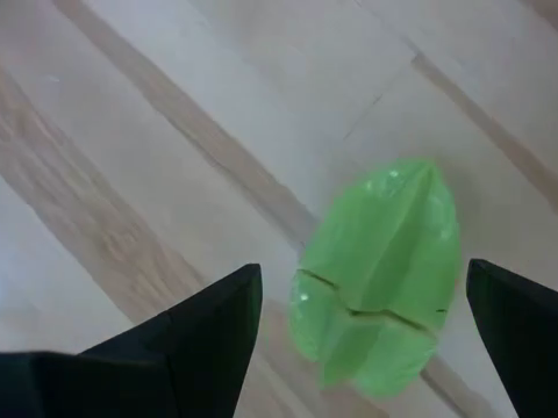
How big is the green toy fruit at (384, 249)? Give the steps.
Physical span ≈ 7.1 cm
Edges: (343, 380), (413, 161)
Apparent span = sqrt((413 - 343)^2 + (380 - 161)^2) = 230 px
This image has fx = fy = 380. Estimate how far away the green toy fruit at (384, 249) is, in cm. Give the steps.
Distance from the camera = focal length * physical span / apparent span = 380 * 7.1 / 230 = 11.7 cm
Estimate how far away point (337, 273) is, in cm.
11.6
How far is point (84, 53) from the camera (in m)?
0.174
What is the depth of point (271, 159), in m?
0.156
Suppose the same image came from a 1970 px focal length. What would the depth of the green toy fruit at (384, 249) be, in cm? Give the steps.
Distance from the camera = focal length * physical span / apparent span = 1970 * 7.1 / 230 = 60.8 cm
